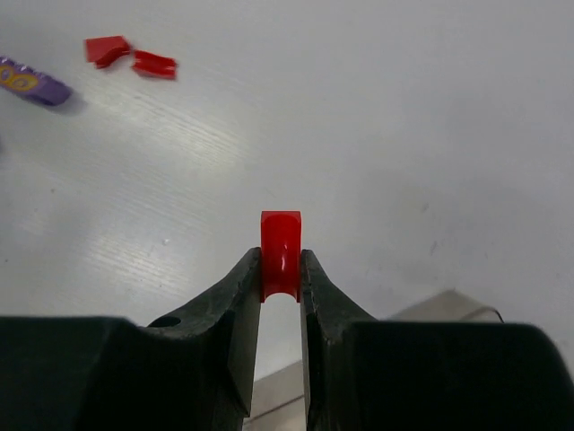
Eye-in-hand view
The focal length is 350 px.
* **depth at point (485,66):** 12.6in
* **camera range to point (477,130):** 12.6in
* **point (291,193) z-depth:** 12.4in
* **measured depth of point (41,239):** 12.1in
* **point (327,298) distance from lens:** 3.6in
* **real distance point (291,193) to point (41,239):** 8.8in
